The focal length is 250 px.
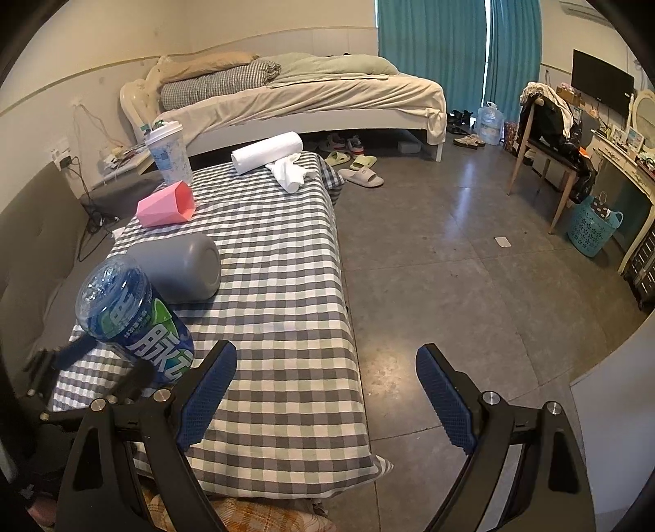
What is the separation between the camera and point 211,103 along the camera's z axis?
3.945 ft

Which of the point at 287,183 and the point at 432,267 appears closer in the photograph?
the point at 287,183

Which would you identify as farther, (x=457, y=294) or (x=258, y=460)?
(x=457, y=294)

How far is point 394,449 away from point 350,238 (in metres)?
0.82

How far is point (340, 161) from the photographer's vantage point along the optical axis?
1538mm

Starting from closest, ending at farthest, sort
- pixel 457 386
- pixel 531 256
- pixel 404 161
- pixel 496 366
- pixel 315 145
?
pixel 457 386 < pixel 496 366 < pixel 531 256 < pixel 404 161 < pixel 315 145

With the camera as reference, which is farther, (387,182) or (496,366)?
(387,182)

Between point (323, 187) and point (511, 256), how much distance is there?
1.02m

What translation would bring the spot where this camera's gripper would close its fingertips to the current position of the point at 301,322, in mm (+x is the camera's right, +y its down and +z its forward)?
(-24, 7, 97)

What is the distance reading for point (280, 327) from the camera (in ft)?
0.73

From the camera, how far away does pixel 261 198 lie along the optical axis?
38.3 cm

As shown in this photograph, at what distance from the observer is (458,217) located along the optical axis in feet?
3.74

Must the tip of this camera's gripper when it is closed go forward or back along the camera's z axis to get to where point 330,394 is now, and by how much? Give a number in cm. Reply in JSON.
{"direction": "forward", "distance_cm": 5.0}

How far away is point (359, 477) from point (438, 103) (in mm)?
1822

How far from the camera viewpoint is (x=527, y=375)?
59.3 centimetres

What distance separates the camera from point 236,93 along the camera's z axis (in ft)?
4.05

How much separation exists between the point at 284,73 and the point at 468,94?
2556mm

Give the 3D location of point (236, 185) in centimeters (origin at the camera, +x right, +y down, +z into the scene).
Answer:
(-16.8, -16.6, 42.6)

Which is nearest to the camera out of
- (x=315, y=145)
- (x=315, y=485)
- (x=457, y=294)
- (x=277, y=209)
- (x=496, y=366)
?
(x=315, y=485)

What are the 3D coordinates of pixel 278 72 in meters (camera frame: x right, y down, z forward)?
(-0.372, -1.548, 1.438)

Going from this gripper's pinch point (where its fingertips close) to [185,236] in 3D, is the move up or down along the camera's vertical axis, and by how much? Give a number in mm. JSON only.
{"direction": "up", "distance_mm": 74}

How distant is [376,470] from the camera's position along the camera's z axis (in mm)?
148

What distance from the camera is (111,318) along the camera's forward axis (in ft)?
0.40

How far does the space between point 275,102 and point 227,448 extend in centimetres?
163.4

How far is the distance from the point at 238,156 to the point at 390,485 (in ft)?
2.75

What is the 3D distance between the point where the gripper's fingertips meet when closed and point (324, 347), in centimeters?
8.2

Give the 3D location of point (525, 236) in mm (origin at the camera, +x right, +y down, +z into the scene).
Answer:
(1061, -208, 1031)
